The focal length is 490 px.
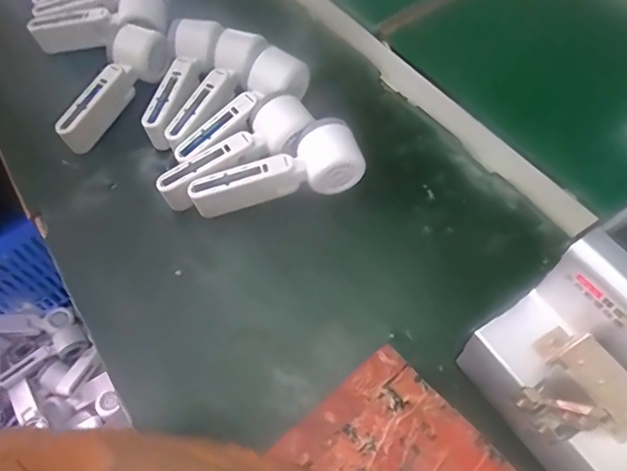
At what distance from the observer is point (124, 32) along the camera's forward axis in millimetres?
520

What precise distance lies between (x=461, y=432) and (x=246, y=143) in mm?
307

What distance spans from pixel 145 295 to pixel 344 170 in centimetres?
22.5

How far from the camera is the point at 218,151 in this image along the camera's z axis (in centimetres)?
46.9

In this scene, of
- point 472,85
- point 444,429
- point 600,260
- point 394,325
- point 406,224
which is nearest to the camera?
point 600,260

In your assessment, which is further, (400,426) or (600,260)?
(400,426)

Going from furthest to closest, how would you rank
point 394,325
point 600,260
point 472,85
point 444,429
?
point 472,85 > point 394,325 > point 444,429 > point 600,260

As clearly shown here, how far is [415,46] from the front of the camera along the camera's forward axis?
0.633 m

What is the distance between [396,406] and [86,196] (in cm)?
35.7

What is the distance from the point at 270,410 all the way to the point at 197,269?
0.148 m

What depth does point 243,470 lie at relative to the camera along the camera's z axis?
0.266 m

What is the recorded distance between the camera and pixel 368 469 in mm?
335

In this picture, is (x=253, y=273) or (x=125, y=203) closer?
(x=253, y=273)

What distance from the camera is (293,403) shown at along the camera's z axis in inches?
15.86

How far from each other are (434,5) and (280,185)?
33.0 centimetres

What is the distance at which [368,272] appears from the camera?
43.9cm

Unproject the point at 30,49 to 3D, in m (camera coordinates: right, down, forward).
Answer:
(-0.314, -0.206, 0.544)

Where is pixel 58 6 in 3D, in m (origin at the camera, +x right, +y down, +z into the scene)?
(-0.284, -0.255, 0.545)

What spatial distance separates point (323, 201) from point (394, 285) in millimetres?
103

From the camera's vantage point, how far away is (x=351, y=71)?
553 millimetres

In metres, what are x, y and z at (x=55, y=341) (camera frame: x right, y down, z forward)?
(-0.481, 0.197, 0.913)

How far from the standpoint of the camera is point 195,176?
0.458 metres

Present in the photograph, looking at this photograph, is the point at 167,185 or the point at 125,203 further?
the point at 125,203
